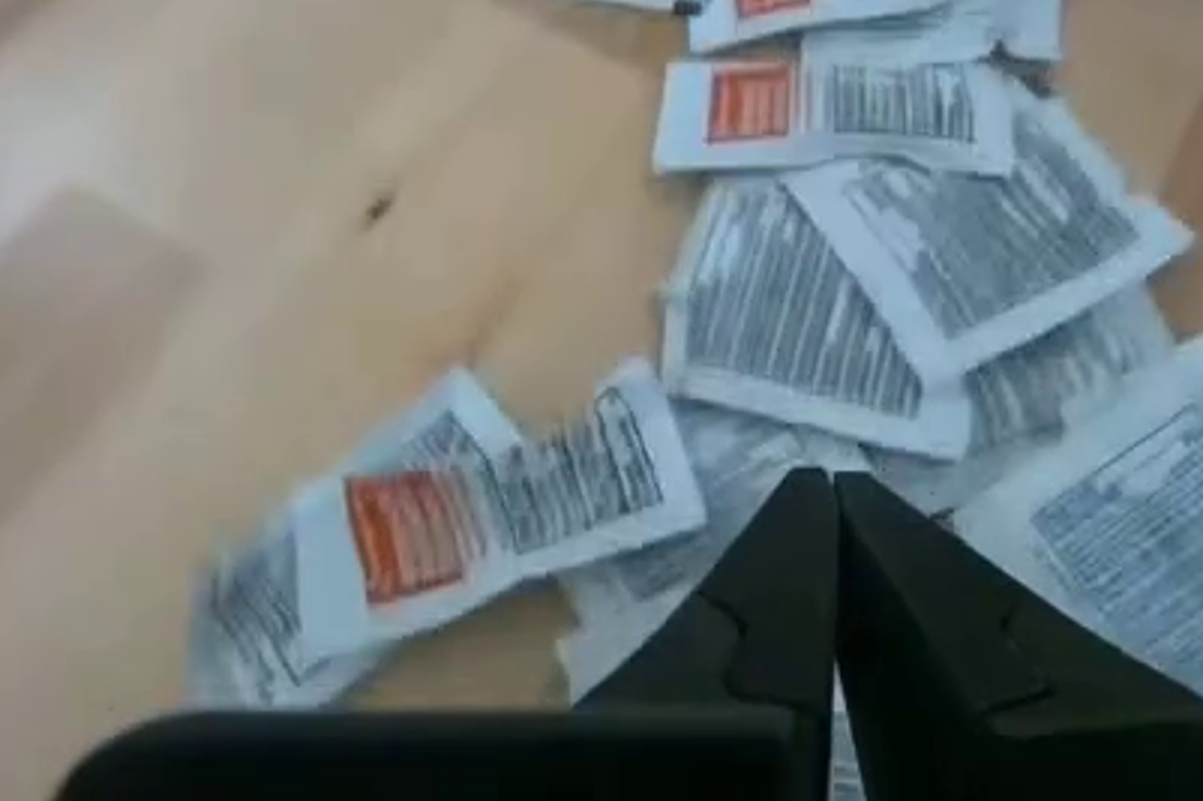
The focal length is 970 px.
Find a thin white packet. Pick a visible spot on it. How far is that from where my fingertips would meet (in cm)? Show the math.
Where the fingertips would meet: pixel (832, 508), depth ≈ 10.9 cm
Thin white packet: pixel (754, 115), depth ≈ 17.3 cm
Forward = object depth - fingertip depth = 17.3 - 10.9 = 6.4 cm
Right of the fingertips ≈ -0.8 cm
Down from the fingertips ≈ -5.9 cm
Total distance = sqrt(forward^2 + right^2 + down^2) = sqrt(6.4^2 + (-0.8)^2 + (-5.9)^2) = 8.7 cm
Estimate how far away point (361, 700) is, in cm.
14.4
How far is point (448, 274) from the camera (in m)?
0.171
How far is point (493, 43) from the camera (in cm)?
19.0
